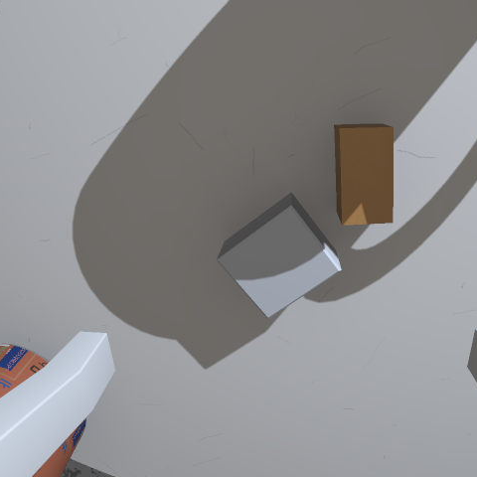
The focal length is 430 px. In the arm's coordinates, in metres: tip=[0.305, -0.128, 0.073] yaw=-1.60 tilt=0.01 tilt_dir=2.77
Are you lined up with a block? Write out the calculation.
Block: at (279, 256)
Going straight down, the gripper lands at: (291, 278)
Error right in the image ≈ -0.004 m
Error up in the image ≈ 0.009 m
Image right, in the arm's axes = (cos(yaw), sin(yaw)) = (cos(-1.60), sin(-1.60)) = (-0.029, -1.000)
Image up, in the arm's axes = (-sin(yaw), cos(yaw)) = (1.000, -0.029)
Move = error right * image right + error up * image up = -0.004 * (-0.029, -1.000) + 0.009 * (1.000, -0.029) = (0.009, 0.004) m
Goal = tip + move = (0.305, -0.128) + (0.009, 0.004) = (0.314, -0.124) m
Distance to move = sqrt(0.009^2 + 0.004^2) = 0.010 m
Lined up (within 0.02 m)? 0.010 < 0.02, so yes
